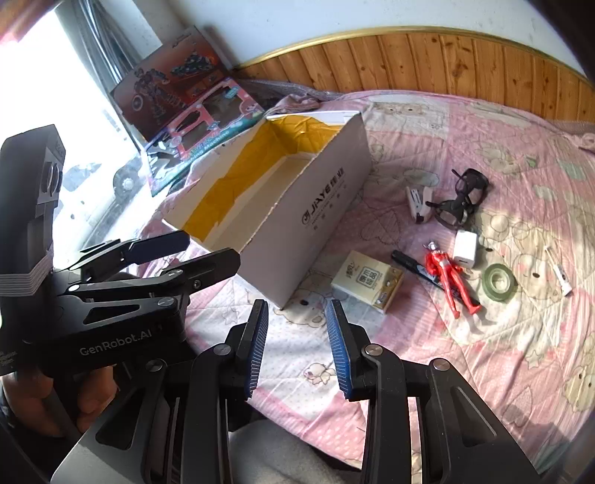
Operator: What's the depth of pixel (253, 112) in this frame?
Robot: Approximately 65.9 cm.
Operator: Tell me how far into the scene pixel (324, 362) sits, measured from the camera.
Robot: I'd estimate 24.4 cm.
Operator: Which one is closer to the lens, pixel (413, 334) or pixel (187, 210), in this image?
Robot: That would be pixel (413, 334).
